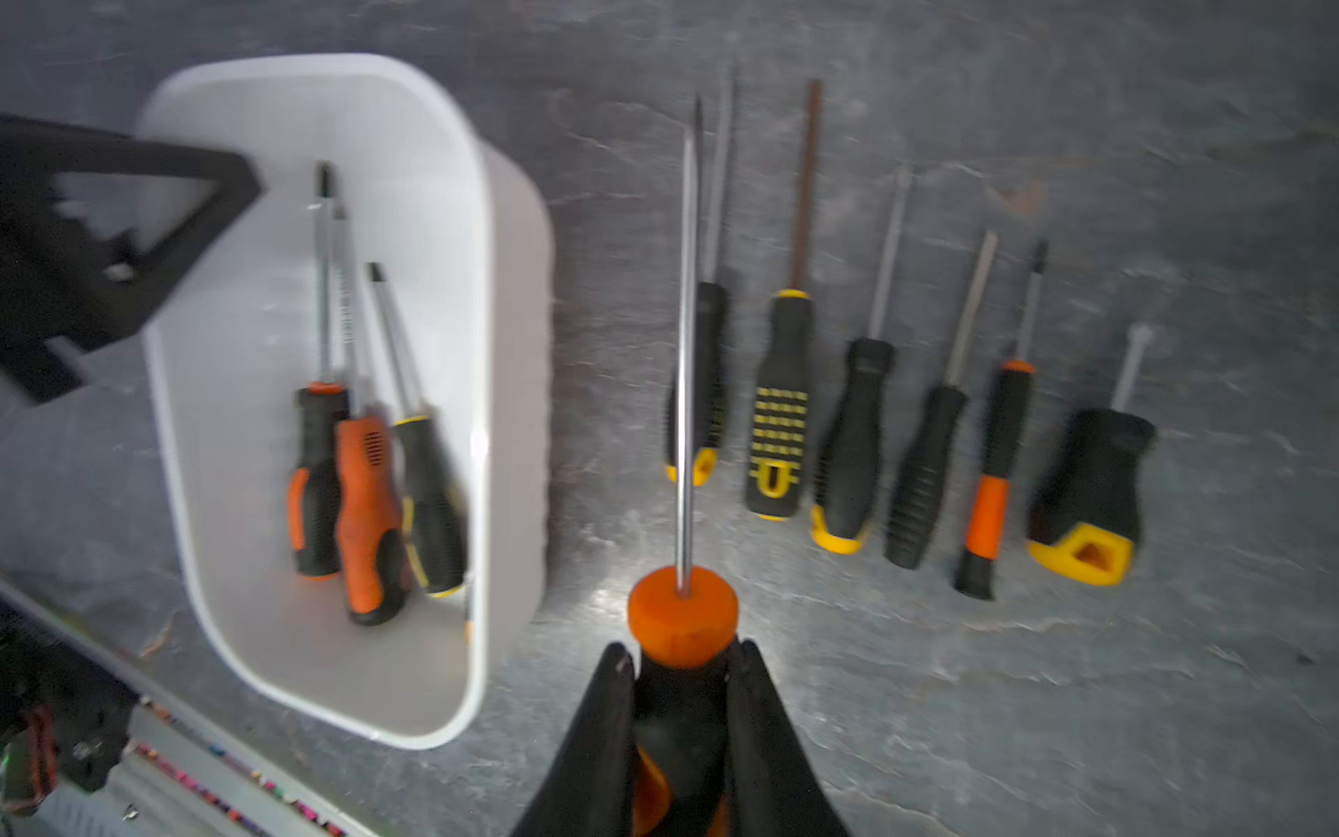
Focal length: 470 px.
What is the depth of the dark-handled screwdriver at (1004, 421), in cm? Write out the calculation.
Actual size ≈ 14.1 cm
Endpoints: (972, 596), (1036, 248)
Size in pixels = √((1036 - 972)² + (596 - 248)²) = 354 px
Distance = focal length × actual size / size in pixels = 470 × 14.1 / 354 = 18.7 cm
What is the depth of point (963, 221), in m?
0.207
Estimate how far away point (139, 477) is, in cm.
31.3
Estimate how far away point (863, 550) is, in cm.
21.7
